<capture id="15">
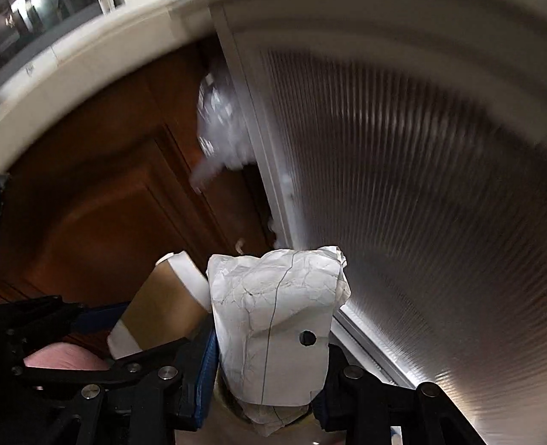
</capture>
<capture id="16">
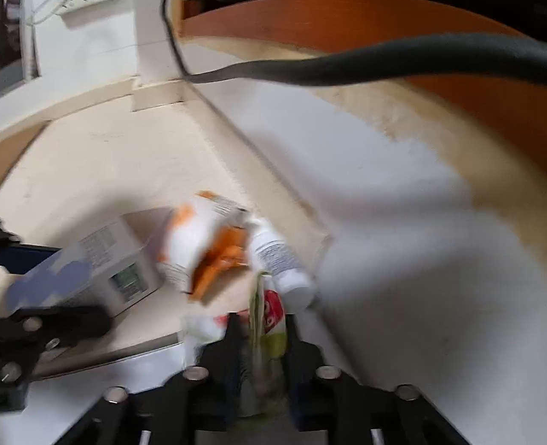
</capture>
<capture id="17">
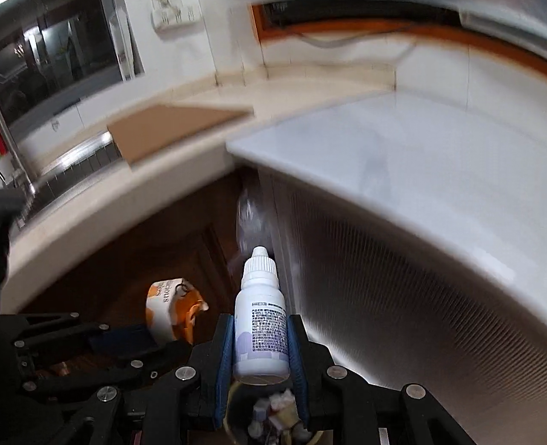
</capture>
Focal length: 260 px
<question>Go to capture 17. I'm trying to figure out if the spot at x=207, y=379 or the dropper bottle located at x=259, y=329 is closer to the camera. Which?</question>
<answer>The spot at x=207, y=379.</answer>
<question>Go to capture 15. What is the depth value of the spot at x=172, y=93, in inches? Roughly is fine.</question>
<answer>7 in.</answer>
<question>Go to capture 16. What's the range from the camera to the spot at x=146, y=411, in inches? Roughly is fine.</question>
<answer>2 in.</answer>
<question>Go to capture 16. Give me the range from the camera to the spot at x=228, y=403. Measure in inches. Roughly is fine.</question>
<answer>2 in.</answer>
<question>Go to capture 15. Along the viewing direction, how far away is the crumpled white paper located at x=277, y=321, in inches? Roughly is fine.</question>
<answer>3 in.</answer>
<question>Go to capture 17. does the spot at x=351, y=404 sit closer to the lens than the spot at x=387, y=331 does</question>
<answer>Yes.</answer>
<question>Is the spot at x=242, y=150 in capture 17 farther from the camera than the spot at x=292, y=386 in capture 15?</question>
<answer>Yes.</answer>
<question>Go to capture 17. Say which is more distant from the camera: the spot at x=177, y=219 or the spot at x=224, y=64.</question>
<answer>The spot at x=224, y=64.</answer>
